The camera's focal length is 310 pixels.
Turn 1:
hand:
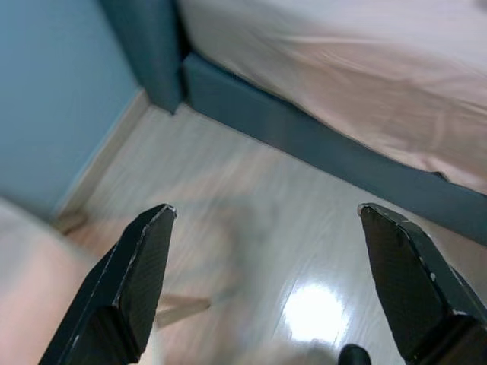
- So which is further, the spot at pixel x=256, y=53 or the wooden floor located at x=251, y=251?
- The wooden floor located at x=251, y=251
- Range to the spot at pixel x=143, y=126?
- 87.4 centimeters
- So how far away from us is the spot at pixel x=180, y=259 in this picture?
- 76.1 centimeters
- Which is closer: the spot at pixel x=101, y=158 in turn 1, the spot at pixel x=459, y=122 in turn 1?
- The spot at pixel x=459, y=122 in turn 1
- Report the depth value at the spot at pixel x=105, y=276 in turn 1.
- 7.2 centimeters
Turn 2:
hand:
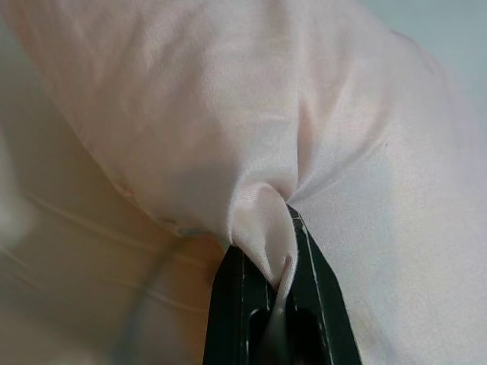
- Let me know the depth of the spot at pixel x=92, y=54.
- 10.5 centimeters
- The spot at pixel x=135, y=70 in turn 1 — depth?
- 74.0 centimeters
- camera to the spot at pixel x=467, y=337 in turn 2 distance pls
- 10.8 centimeters
